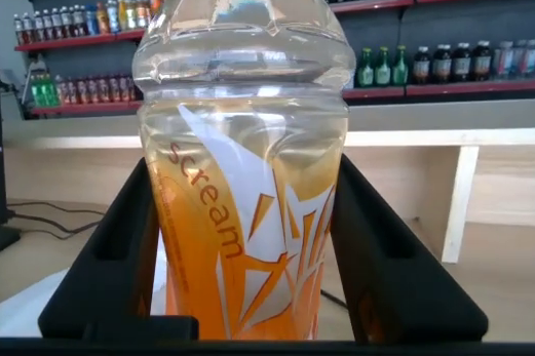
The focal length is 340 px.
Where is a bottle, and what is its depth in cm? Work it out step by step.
Location: (421, 57)
Opposite edges: (420, 84), (423, 47)
Size in the image = √((423 - 420)² + (84 - 47)²) = 37 px
Actual size ≈ 18.2 cm
Distance = focal length × actual size / size in the image = 340 × 18.2 / 37 = 167.2 cm
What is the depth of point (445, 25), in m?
1.665
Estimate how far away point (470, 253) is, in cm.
39.5
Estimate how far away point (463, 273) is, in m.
0.369
